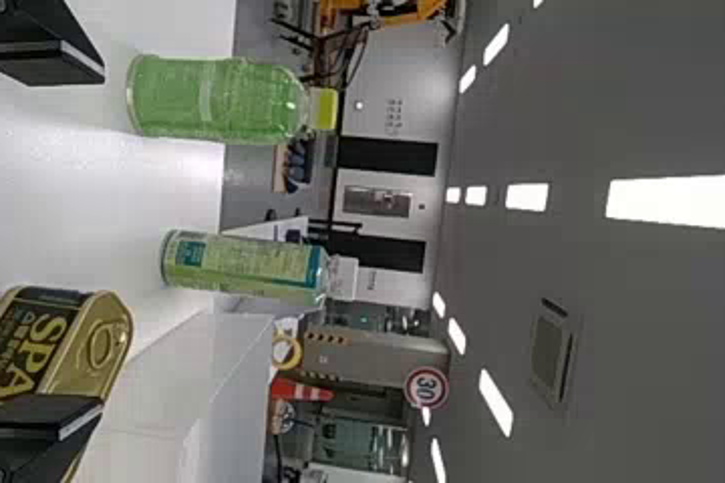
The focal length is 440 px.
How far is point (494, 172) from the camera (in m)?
6.518
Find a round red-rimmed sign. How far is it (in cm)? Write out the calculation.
Position in the image: (427, 387)
Opposite edges: (405, 387), (448, 387)
Apparent size = 448 - 405 = 43 px
True size: about 44.4 cm
Depth = focal length * true size / apparent size = 440 * 44.4 / 43 = 454.3 cm
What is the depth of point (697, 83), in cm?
244.3
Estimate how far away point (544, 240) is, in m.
4.325
